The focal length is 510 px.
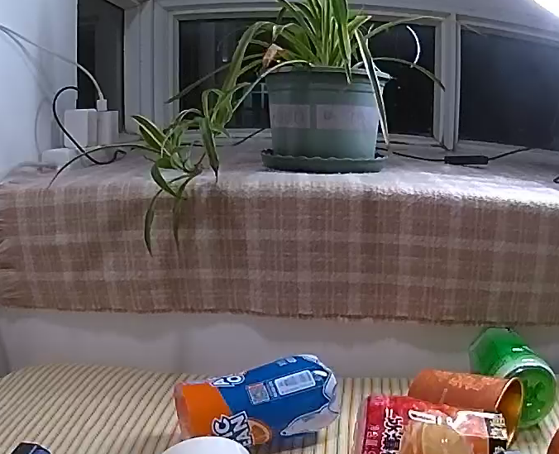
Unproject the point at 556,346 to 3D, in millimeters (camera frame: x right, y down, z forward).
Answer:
(308, 120, 493)

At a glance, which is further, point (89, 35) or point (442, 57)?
point (442, 57)

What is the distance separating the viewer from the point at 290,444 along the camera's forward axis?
0.389 metres

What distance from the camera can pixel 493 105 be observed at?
118.4 centimetres

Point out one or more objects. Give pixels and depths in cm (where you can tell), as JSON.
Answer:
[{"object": "potted plant", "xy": [319, 116], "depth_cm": 55.2}, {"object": "green bottle", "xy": [514, 372]}, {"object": "plaid-covered sill", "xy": [361, 247], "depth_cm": 48.0}]

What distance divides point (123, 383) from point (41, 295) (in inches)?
5.24

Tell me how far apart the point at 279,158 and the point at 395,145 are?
27.43 inches

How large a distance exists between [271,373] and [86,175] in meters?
0.329

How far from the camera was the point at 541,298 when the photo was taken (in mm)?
479

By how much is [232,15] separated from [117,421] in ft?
3.337

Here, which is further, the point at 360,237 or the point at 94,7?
the point at 94,7

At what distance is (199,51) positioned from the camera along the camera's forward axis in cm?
119.6

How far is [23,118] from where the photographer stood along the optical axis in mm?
594

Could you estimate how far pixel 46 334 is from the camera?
1.690ft

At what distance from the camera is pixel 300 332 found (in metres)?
0.506

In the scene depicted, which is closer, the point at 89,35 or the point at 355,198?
the point at 355,198

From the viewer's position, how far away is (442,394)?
375mm

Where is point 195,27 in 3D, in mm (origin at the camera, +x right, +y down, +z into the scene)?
(-200, -497, 1182)
